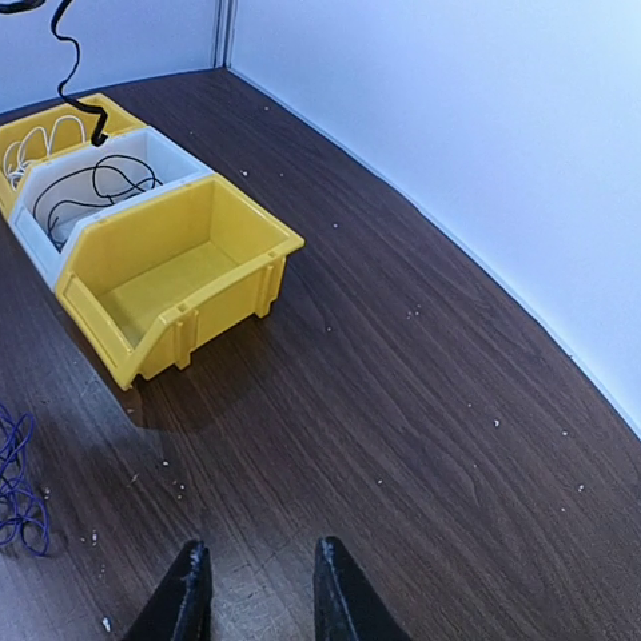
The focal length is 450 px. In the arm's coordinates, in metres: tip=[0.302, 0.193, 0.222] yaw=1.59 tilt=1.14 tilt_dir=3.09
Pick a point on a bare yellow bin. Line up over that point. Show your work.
Bare yellow bin: at (159, 277)
Going straight down, the gripper lands at: (216, 615)
Gap right in the image ~ -0.067 m
Gap up in the image ~ 0.290 m
Image right, in the arm's axes = (cos(yaw), sin(yaw)) = (cos(1.59), sin(1.59)) = (-0.019, 1.000)
Image up, in the arm's axes = (-sin(yaw), cos(yaw)) = (-1.000, -0.019)
Move = gap right * image right + gap up * image up = -0.067 * (-0.019, 1.000) + 0.290 * (-1.000, -0.019) = (-0.289, -0.073) m
New position = tip + move = (0.302, 0.193) + (-0.289, -0.073) = (0.013, 0.120) m
Distance to move = sqrt((-0.289)**2 + (-0.073)**2) = 0.298 m
Lined up before the move (within 0.02 m)? 0.298 >= 0.02, so no
